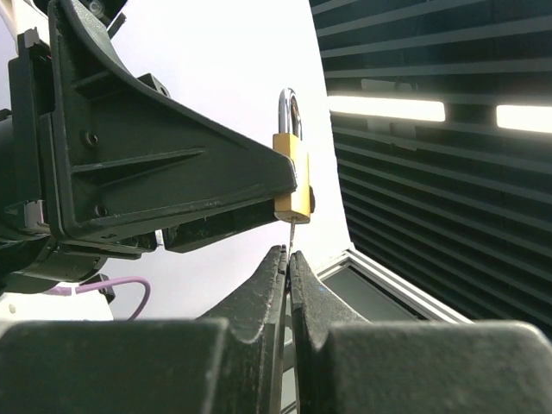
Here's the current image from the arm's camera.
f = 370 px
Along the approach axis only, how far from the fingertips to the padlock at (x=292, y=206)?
0.4 inches
